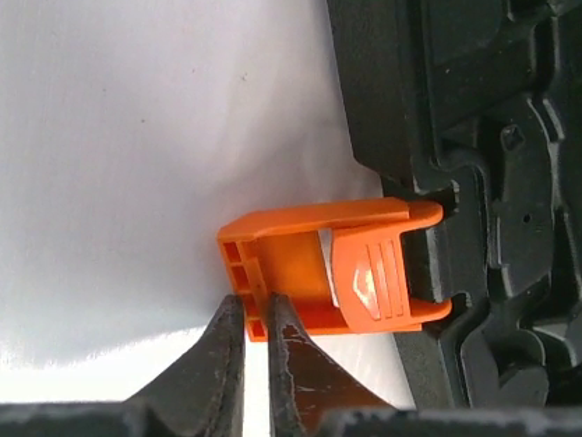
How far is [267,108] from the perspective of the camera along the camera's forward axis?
0.139 metres

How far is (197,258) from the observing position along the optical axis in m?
0.141

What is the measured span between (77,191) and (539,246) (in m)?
0.130

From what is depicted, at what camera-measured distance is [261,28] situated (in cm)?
13.2

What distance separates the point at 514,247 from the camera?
15.6 centimetres

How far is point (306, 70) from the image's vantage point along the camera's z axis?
5.55 inches

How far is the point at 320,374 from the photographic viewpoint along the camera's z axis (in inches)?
3.54

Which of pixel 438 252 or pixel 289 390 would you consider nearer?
pixel 289 390

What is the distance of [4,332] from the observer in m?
0.121

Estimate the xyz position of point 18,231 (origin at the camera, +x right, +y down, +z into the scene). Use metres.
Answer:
(-0.060, 0.003, 0.117)

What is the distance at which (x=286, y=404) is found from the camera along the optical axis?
7.8cm

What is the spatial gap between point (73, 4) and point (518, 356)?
162mm

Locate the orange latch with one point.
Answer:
(323, 272)

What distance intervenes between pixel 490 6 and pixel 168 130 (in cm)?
7.9

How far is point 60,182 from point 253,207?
0.049 meters

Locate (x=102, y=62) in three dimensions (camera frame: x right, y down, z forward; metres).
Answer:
(-0.041, -0.034, 0.117)

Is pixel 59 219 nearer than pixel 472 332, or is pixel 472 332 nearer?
pixel 59 219
